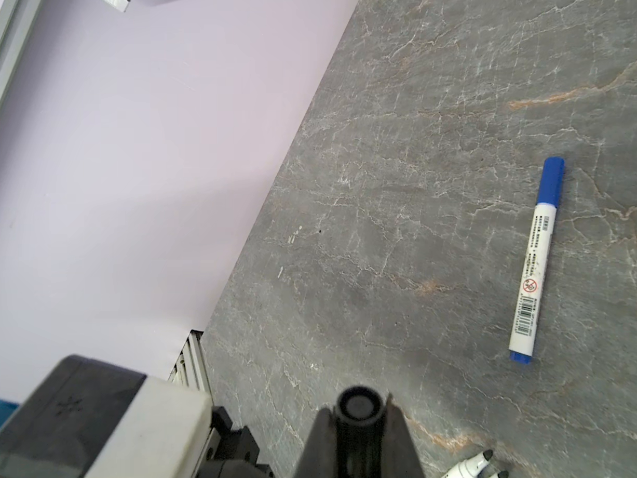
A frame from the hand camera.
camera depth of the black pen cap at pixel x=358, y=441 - 81mm.
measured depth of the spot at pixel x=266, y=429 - 443mm.
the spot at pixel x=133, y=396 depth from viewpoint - 110mm.
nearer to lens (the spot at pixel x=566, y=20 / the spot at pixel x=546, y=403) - The spot at pixel x=546, y=403.
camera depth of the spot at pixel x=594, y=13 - 249mm.
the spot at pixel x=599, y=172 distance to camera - 218mm.
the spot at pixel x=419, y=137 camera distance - 372mm.
